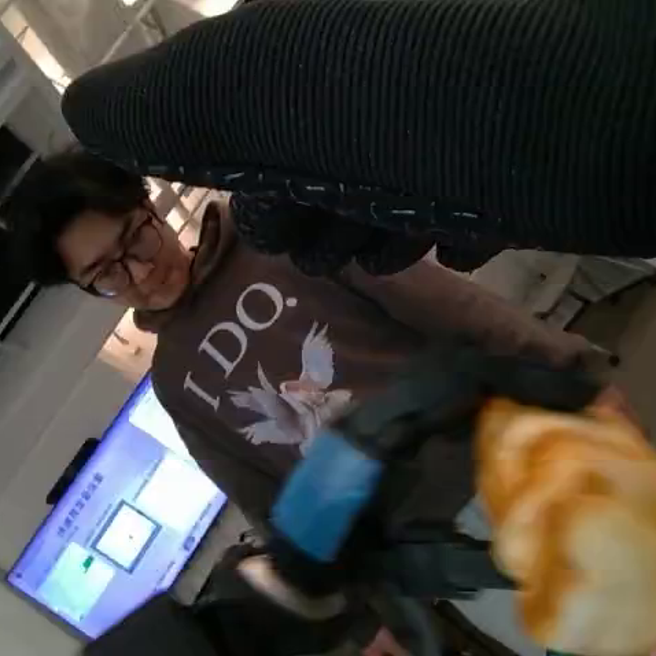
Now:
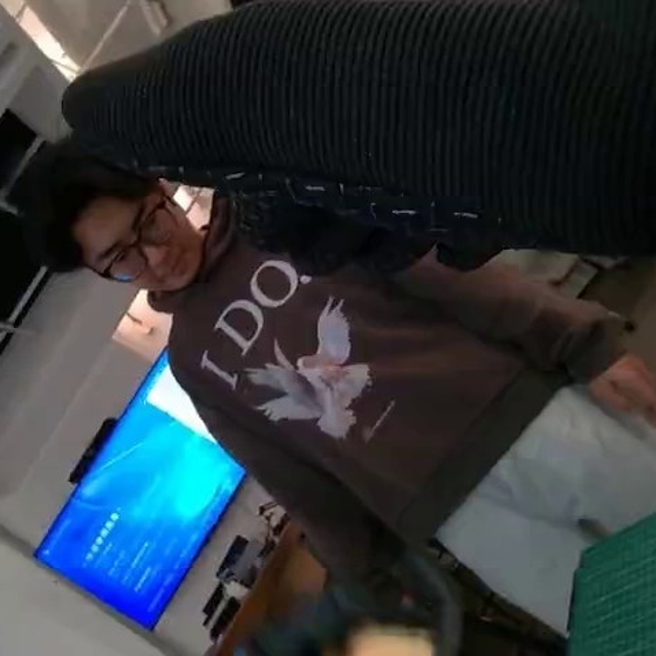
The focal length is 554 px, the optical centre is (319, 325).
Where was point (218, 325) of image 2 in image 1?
[203, 347]
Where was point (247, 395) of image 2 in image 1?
[229, 418]
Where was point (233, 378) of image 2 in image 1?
[216, 400]
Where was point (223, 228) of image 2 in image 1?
[211, 249]
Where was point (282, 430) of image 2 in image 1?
[263, 454]
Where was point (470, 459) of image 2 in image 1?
[451, 488]
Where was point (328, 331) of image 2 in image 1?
[312, 355]
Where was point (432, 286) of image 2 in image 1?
[417, 313]
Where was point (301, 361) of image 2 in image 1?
[284, 385]
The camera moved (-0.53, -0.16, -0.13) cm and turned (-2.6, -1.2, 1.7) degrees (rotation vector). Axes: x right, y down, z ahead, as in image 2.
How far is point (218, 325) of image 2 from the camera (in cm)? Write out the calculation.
In image 1: (203, 347)
Lens distortion: small
With the camera's turn undone = (203, 347) rotated by (2.6, 1.2, -1.7) degrees = (215, 325)
Shift in x = 215 - 218 = -3 px, too small to triangulate
Depth by eye ≈ 69.4 cm
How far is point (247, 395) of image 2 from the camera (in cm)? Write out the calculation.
In image 1: (229, 418)
Lens distortion: small
With the camera's turn undone = (229, 418) rotated by (2.6, 1.2, -1.7) degrees = (244, 395)
Shift in x = 244 - 247 = -3 px, too small to triangulate
Depth by eye ≈ 69.1 cm
